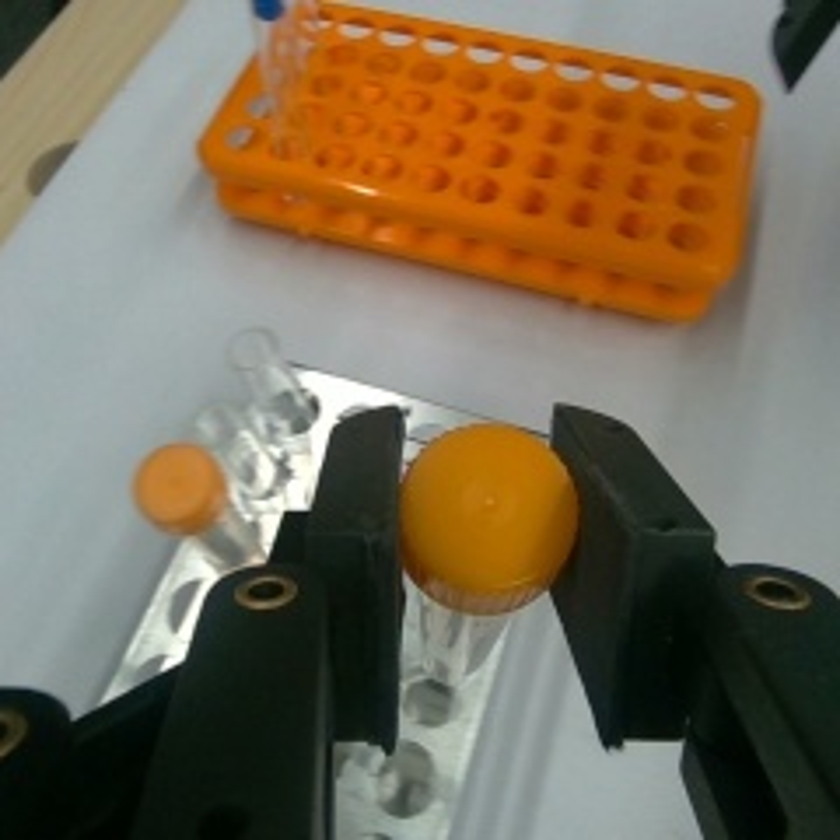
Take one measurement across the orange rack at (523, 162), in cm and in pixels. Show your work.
Actual size ~ 24.1 cm
Edge pixels: (226, 105), (748, 209)
Size in the image = sqrt((748 - 226)**2 + (209 - 105)**2) = 532 px
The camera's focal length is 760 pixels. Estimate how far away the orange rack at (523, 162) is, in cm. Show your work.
Distance = focal length * actual size / size in the image = 760 * 24.1 / 532 = 34.4 cm
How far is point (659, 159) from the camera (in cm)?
34.4
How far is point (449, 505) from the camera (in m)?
0.09
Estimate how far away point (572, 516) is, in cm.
9.0
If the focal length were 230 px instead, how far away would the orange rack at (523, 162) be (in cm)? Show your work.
Distance = focal length * actual size / size in the image = 230 * 24.1 / 532 = 10.4 cm
